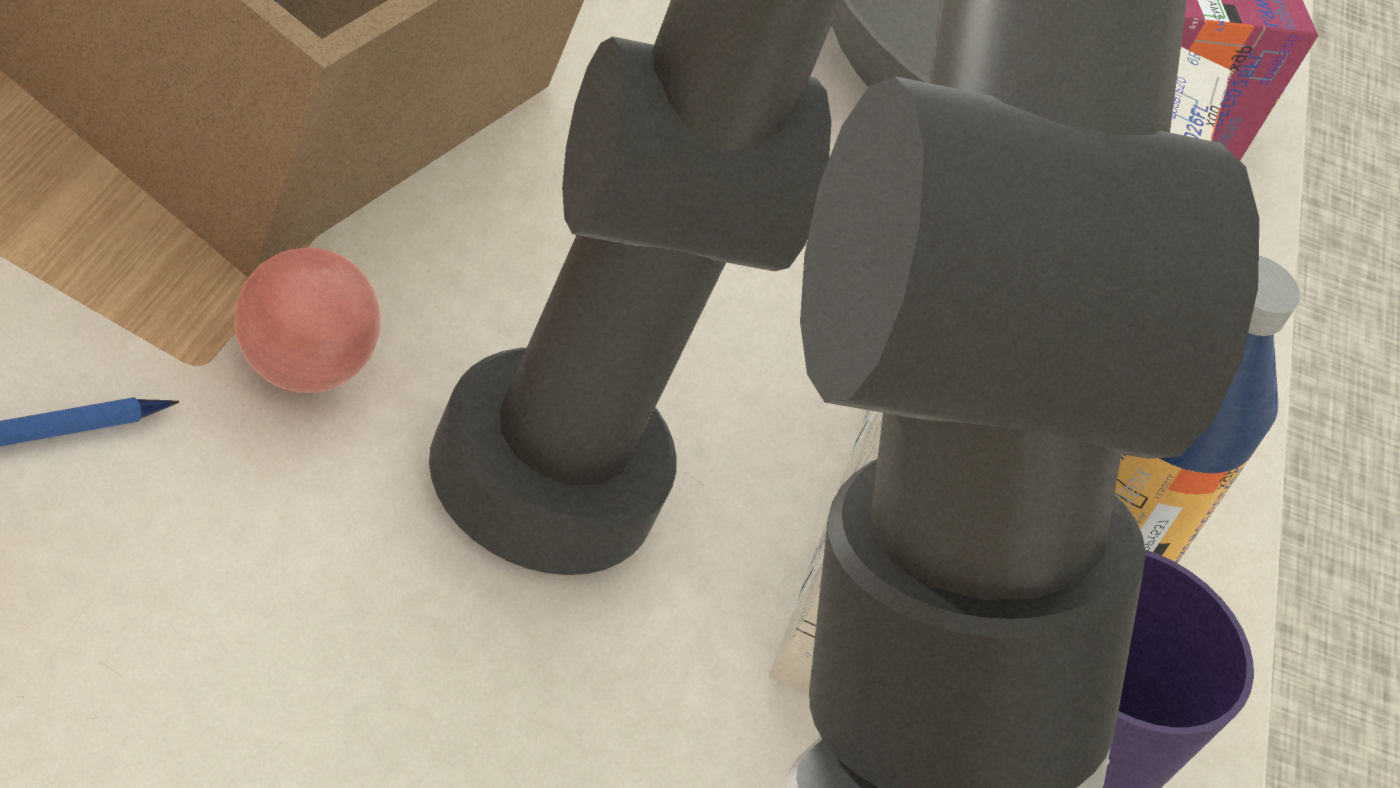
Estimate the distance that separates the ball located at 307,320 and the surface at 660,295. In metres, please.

0.15

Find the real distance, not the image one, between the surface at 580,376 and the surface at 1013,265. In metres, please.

0.58

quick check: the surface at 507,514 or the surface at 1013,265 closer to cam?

surface at 1013,265

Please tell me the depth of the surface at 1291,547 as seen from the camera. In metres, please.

2.43

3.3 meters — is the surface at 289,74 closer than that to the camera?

yes

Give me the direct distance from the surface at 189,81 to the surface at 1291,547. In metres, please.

1.28

